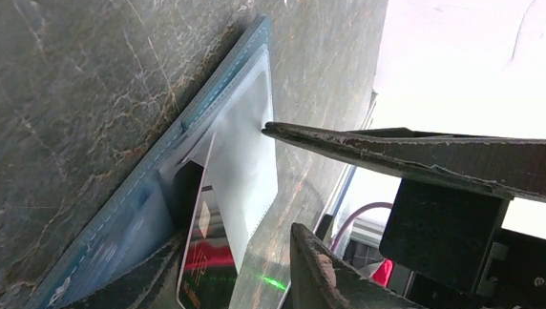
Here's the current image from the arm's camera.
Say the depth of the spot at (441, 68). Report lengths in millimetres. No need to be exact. 512mm
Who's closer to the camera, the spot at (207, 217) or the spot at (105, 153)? the spot at (105, 153)
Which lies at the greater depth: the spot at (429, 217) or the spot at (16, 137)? the spot at (429, 217)
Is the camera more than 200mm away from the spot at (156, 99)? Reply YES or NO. NO
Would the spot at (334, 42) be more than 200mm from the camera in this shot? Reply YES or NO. YES
